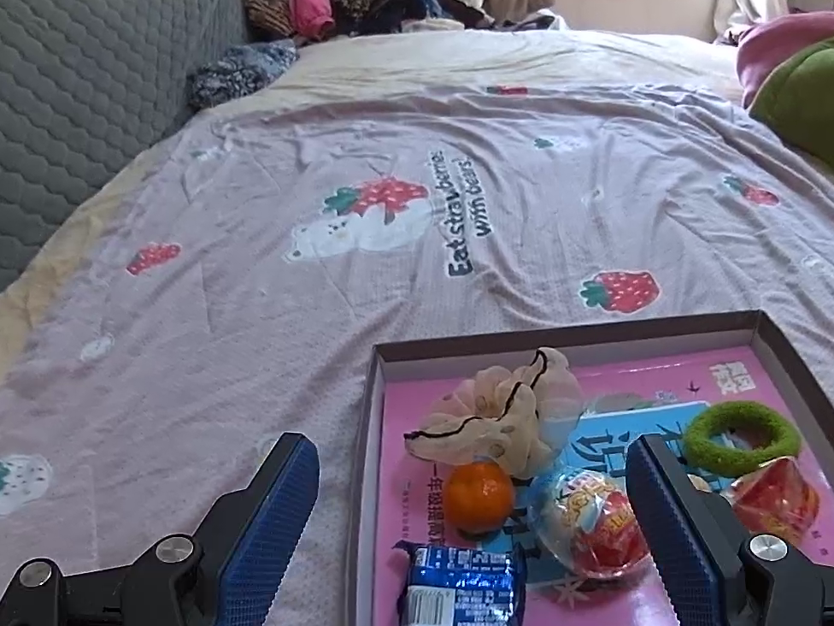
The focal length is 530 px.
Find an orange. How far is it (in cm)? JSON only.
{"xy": [478, 493], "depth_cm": 26.7}
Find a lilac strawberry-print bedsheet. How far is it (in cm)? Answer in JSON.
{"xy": [221, 320], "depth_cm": 42.5}
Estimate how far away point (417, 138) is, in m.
0.719
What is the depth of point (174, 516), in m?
0.271
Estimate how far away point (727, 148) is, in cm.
67.8
